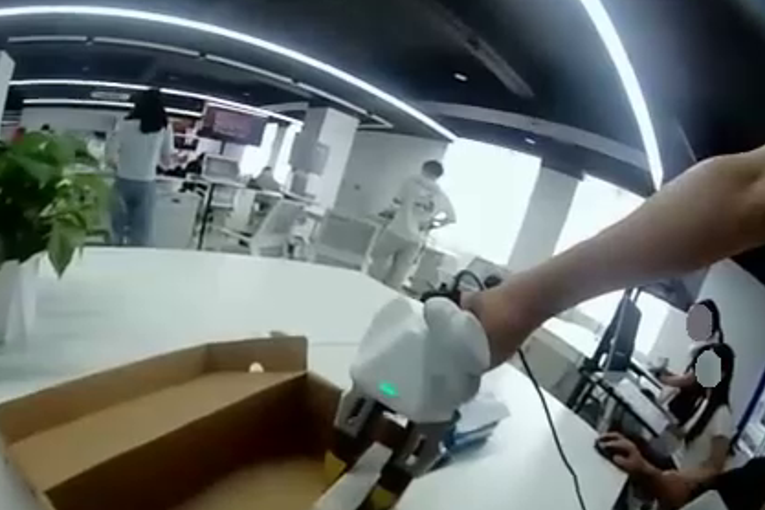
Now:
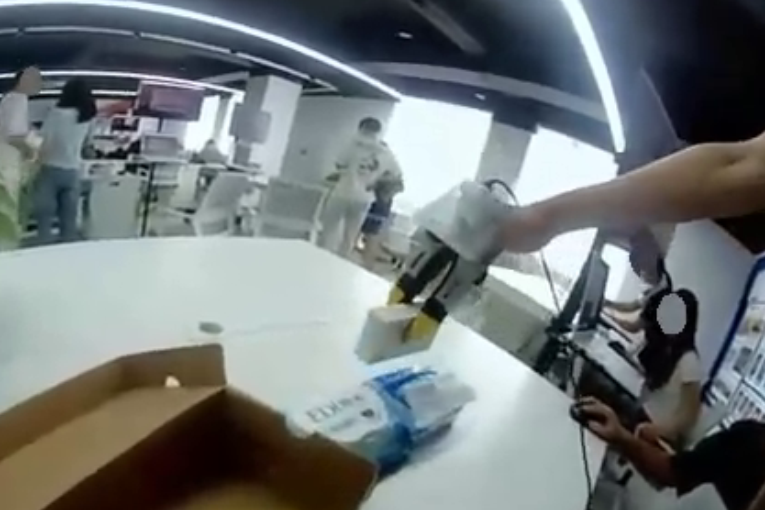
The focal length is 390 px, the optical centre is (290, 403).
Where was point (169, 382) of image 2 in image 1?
[253, 367]
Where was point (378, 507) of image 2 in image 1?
[420, 498]
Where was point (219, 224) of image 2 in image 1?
[276, 249]
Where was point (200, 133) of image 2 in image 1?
[257, 159]
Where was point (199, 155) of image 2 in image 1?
[255, 180]
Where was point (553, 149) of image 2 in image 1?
[597, 196]
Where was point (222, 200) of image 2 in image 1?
[279, 227]
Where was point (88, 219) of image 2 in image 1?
[150, 231]
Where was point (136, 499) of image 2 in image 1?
[217, 456]
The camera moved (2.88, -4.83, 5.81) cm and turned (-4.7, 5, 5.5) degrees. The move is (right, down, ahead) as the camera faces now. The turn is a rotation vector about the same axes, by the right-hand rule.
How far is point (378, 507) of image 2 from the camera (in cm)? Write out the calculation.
Same point in image 1: (420, 498)
Lens distortion: too large to triangulate
Estimated depth ≈ 38.1 cm
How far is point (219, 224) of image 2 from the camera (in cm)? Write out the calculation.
Same point in image 1: (276, 249)
Lens distortion: too large to triangulate
Estimated depth ≈ 255.2 cm
